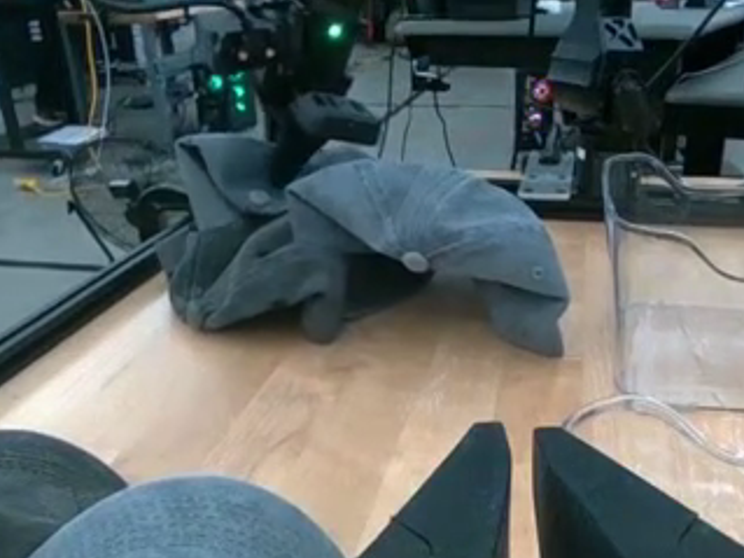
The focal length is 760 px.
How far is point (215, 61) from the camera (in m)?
0.527
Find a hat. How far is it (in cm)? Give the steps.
Position in the image: (190, 549)
Opposite edges: (40, 547), (334, 547)
Size in pixels = 334 - 40 = 294 px
Physical size ≈ 9.7 cm
Distance = focal length · physical size / size in pixels = 760 · 9.7 / 294 = 25.1 cm
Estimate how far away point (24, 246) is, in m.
3.327
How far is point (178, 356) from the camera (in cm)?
49.8
